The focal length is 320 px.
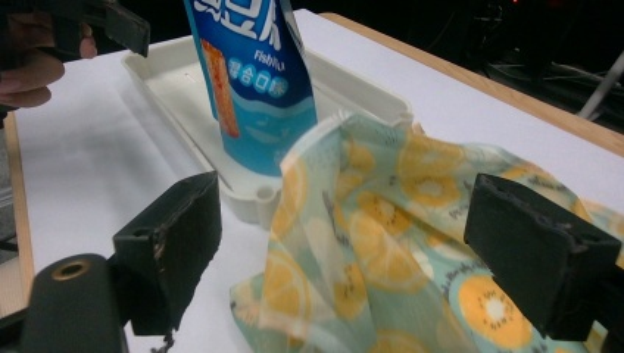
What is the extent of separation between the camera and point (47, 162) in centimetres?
31.9

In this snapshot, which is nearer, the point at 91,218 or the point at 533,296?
the point at 533,296

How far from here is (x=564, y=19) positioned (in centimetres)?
138.9

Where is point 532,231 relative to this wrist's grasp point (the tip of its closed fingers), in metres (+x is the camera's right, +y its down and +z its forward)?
(0.040, 0.006, -0.041)

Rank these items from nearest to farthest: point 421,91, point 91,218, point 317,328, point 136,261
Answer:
point 136,261
point 317,328
point 91,218
point 421,91

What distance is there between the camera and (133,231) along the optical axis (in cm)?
6.3

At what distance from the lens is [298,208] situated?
0.511 ft

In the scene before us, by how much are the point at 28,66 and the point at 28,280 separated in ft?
0.504

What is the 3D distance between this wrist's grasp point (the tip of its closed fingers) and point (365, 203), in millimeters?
95

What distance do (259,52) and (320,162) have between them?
0.109 m

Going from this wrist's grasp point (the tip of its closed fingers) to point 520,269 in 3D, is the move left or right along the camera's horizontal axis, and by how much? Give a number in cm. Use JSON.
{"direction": "right", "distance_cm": 4.1}

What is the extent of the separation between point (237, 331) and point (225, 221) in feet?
0.301

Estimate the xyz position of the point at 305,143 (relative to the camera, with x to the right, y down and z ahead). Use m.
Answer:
(-0.003, -0.017, 0.166)

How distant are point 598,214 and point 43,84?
413 millimetres

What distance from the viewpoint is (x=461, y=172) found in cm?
22.2

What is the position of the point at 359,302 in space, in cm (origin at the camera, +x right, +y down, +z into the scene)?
(2.1, 5.6, 14.1)

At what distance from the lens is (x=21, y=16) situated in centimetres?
22.6

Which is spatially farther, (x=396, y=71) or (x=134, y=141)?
(x=396, y=71)

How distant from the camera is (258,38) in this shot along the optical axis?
0.223 metres

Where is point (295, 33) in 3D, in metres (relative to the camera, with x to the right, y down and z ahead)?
(-0.011, -0.096, 0.214)

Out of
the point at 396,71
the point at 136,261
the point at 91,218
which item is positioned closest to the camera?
the point at 136,261

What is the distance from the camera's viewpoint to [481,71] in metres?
1.771

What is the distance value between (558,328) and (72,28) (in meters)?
0.306

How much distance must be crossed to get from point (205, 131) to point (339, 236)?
0.823ft

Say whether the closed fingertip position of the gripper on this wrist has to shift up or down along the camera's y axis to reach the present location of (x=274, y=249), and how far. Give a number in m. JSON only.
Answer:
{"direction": "down", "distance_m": 0.030}

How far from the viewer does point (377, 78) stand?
0.444 metres
